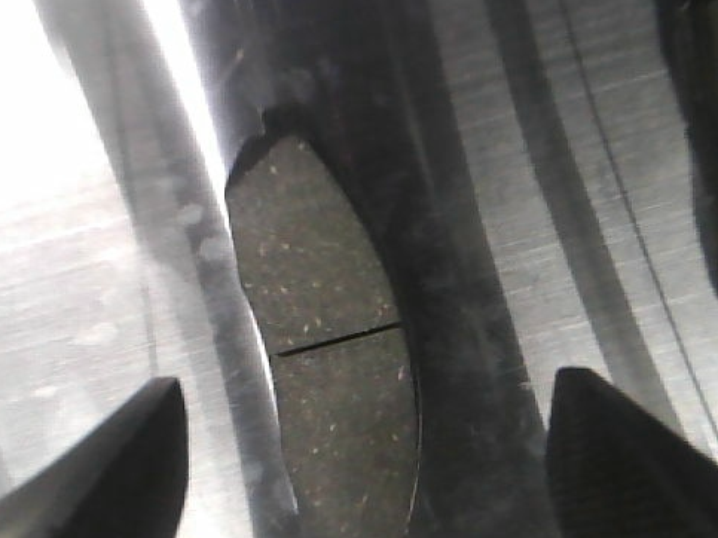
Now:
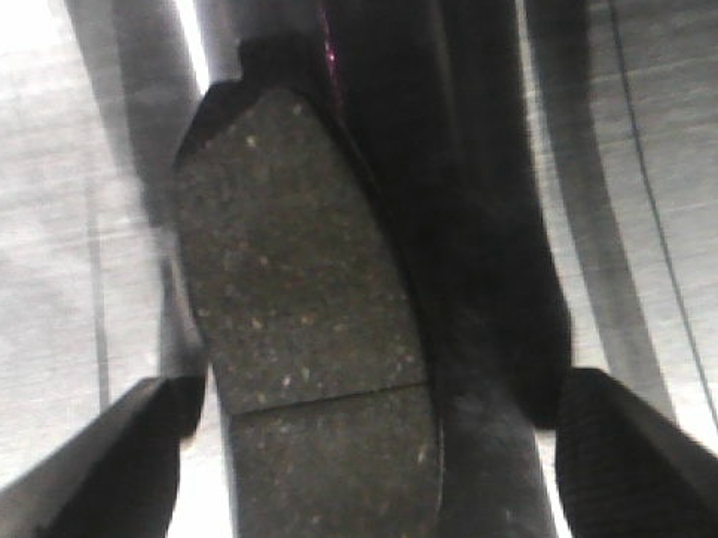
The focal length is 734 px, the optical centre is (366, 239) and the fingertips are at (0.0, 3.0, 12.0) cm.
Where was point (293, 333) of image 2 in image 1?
[308, 294]
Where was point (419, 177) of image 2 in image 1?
[385, 188]
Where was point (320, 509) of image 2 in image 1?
[334, 418]
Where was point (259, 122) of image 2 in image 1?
[278, 157]
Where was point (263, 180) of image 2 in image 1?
[282, 193]
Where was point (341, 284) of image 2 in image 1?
[337, 258]
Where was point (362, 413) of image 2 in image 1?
[358, 347]
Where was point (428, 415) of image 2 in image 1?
[403, 344]
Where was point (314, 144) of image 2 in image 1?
[313, 168]
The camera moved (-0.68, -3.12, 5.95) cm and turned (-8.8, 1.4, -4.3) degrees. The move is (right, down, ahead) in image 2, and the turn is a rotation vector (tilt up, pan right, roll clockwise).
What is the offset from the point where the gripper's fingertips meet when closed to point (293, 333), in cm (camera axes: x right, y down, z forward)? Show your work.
In image 1: (308, 294)
Lens distortion: small
Corrected for the turn = (308, 294) rotated by (8.8, -1.4, 4.3) degrees = (290, 176)
Disparity in y = 176 − 333 = -157 px
Pixels from centre = 176 − 239 = -63 px
Depth = (focal length × move down − pixels from centre × move ahead) ÷ disparity = (734 × (-3.12) − (-63) × 5.95) ÷ (-157) = (-2290.08 − (-374.85)) ÷ (-157) = -1915.23 ÷ (-157) = 12.2 cm
Right of the camera = (x − centre x) × depth ÷ focal length = (293 − 366) × 12.2 ÷ 734 = -1.2 cm
Down from the camera = (y − centre y) × depth ÷ focal length = (333 − 239) × 12.2 ÷ 734 = 1.6 cm
From the fingertips = (right, down, depth) − fingertips = (-1.2, 1.6, 12.2) − (0.0, 3.0, 12.0) = (-1.2, -1.4, 0.2) cm
Between the fingers? maybe
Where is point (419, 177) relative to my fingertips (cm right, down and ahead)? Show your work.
In image 1: (385, 188)
Lens distortion: small
Corrected for the turn = (385, 188) rotated by (8.8, -1.4, 4.3) degrees = (375, 74)
Disparity in y = 74 − 177 = -103 px
Pixels from centre = 74 − 239 = -165 px
Depth = (focal length × move down − pixels from centre × move ahead) ÷ disparity = (734 × (-3.12) − (-165) × 5.95) ÷ (-103) = (-2290.08 − (-981.75)) ÷ (-103) = -1308.33 ÷ (-103) = 12.7 cm
Right of the camera = (x − centre x) × depth ÷ focal length = (419 − 366) × 12.7 ÷ 734 = 0.9 cm
Down from the camera = (y − centre y) × depth ÷ focal length = (177 − 239) × 12.7 ÷ 734 = -1.1 cm
From the fingertips = (right, down, depth) − fingertips = (0.9, -1.1, 12.7) − (0.0, 3.0, 12.0) = (0.9, -4.1, 0.7) cm
Between the fingers? no
